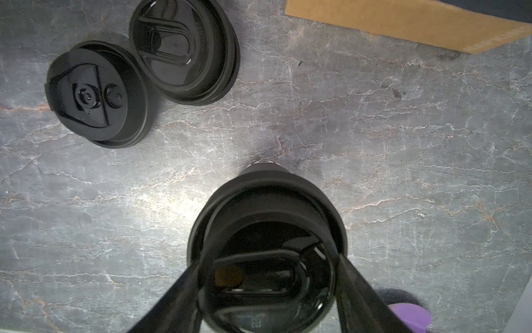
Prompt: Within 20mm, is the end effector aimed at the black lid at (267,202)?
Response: nope

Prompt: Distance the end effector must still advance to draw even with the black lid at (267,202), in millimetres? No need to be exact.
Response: 7mm

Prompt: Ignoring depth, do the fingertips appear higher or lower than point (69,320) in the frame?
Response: higher

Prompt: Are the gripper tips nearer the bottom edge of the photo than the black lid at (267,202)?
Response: yep

